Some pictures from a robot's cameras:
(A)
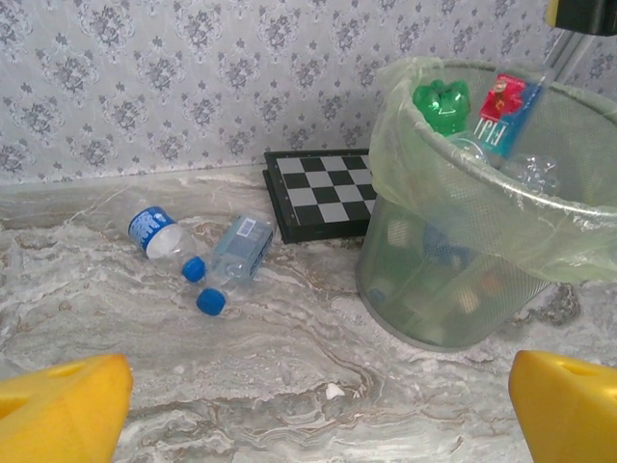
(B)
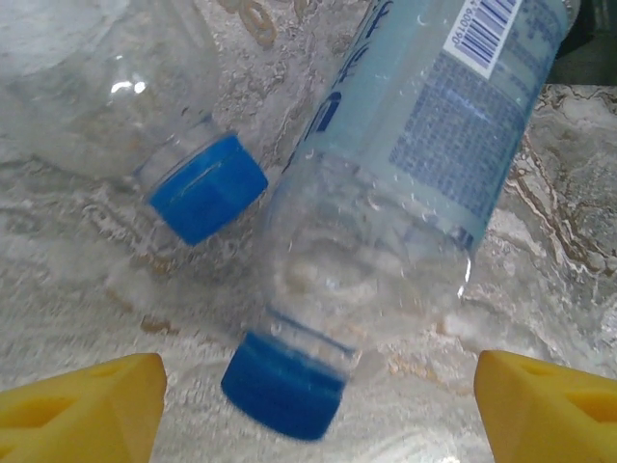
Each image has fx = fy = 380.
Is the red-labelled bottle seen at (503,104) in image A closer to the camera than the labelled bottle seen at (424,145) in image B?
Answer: No
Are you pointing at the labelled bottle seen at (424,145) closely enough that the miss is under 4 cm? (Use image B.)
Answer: No
